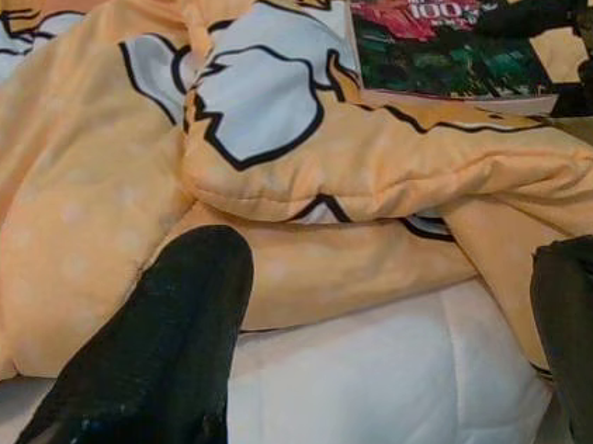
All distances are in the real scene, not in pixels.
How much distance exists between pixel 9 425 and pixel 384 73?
31.1cm

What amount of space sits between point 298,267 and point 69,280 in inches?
4.44

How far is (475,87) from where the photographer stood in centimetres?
39.4

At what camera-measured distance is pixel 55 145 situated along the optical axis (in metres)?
0.34

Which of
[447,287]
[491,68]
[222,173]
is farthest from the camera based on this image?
[491,68]

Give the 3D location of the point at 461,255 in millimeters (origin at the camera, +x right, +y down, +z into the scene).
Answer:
(101, 21, 342)

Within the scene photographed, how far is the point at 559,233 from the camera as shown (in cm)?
32.0

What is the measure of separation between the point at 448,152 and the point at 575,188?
7.2 centimetres

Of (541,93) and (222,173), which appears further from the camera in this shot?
(541,93)

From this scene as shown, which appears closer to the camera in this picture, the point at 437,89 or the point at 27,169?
the point at 27,169

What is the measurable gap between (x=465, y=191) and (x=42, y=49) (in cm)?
31.3

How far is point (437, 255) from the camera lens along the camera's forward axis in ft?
1.11

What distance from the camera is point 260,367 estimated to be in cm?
31.5

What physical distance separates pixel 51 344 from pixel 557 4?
355 millimetres

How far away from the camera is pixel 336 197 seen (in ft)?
1.02

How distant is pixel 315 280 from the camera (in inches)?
12.32

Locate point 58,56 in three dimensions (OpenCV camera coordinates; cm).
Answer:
(-16.3, -11.4, 40.9)

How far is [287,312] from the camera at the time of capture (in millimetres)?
314

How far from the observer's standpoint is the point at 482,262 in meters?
0.33

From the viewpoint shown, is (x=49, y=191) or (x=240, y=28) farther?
(x=240, y=28)

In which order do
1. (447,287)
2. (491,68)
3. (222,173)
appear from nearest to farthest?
(222,173) < (447,287) < (491,68)

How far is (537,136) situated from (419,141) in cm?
6.6

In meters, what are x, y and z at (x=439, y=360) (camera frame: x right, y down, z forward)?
(0.084, 0.081, 0.330)
